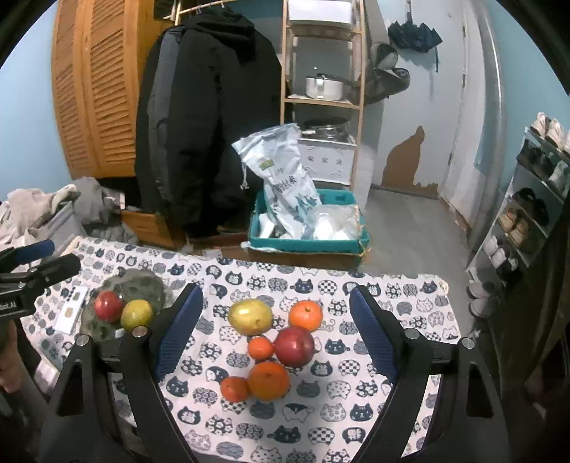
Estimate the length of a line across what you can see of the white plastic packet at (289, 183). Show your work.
Real size ≈ 28.8 cm
Endpoints: (262, 130), (306, 216)
Apparent size = √((306 − 262)² + (216 − 130)²) = 97 px
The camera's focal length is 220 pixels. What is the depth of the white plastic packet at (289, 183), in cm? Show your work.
Distance from the camera = focal length × real size ÷ apparent size = 220 × 28.8 ÷ 97 = 65.3 cm
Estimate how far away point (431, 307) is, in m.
0.376
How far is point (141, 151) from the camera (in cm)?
64.7
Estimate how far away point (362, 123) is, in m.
0.936
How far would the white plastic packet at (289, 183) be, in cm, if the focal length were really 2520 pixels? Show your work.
Distance from the camera = focal length × real size ÷ apparent size = 2520 × 28.8 ÷ 97 = 748.2 cm
